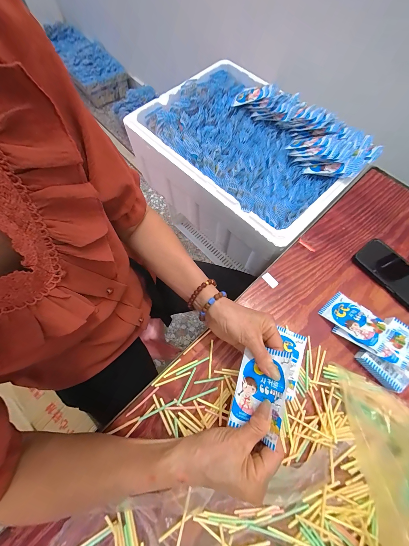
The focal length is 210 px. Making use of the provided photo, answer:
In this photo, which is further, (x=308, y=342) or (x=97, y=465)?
(x=308, y=342)

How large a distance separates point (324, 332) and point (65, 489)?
421mm

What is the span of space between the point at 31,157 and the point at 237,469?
34.2cm

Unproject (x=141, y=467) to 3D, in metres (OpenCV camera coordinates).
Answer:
(-0.069, 0.212, 0.225)

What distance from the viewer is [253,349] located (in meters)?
0.27

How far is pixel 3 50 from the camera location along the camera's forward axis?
141 mm

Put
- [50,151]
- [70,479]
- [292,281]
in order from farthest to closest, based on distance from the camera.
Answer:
[292,281] → [70,479] → [50,151]

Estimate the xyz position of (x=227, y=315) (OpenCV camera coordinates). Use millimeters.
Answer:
(32, 59, 288)

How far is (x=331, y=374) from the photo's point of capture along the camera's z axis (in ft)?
1.14

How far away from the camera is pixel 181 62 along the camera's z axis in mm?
1096

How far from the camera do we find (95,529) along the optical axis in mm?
279

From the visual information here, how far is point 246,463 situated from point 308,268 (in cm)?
34.5

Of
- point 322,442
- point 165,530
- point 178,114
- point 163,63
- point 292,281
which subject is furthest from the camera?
point 163,63

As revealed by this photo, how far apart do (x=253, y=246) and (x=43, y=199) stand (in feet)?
1.39

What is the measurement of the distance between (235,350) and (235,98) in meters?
0.72

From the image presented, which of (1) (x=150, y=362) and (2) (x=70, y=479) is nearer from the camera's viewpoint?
(2) (x=70, y=479)

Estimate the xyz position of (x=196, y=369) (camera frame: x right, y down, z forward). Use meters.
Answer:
(-0.014, 0.165, 0.354)

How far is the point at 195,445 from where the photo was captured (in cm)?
22.7

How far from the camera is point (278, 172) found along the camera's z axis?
1.832 feet

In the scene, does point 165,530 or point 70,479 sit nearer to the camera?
point 70,479

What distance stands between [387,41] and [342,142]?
0.18m

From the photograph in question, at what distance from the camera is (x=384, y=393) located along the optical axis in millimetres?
324

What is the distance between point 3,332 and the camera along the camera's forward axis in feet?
0.62
